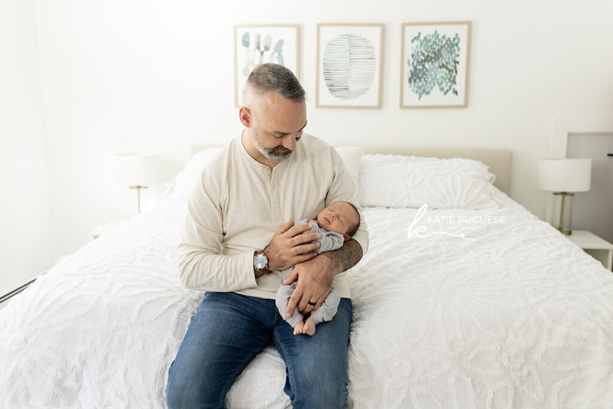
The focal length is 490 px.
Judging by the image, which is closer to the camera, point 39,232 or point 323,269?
point 323,269

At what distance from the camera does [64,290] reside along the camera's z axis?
1.46 metres

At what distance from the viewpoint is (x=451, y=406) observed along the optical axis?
4.02 ft

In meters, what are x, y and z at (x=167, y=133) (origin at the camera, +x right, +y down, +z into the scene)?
(-0.97, -0.49, 3.41)

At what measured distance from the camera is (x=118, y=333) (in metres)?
1.34

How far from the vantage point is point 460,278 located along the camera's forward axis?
162 cm

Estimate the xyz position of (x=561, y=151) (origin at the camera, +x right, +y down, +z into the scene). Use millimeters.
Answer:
(1648, -340, 3172)

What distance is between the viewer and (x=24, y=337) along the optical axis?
1.32 m

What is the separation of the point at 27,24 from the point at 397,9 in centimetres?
241

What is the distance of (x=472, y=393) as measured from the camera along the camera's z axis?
4.05ft

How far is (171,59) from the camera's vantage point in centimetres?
333

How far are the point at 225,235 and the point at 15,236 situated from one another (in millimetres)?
2271

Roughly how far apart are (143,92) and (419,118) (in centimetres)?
188

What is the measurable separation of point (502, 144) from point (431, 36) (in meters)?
0.84

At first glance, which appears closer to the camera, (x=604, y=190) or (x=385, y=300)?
(x=385, y=300)

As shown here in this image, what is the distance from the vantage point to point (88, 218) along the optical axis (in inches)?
140

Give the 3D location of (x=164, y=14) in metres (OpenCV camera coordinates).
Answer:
(-0.95, -1.27, 3.29)

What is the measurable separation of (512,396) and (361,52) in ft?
8.13

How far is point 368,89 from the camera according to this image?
10.7 feet

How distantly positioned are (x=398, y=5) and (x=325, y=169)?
206cm
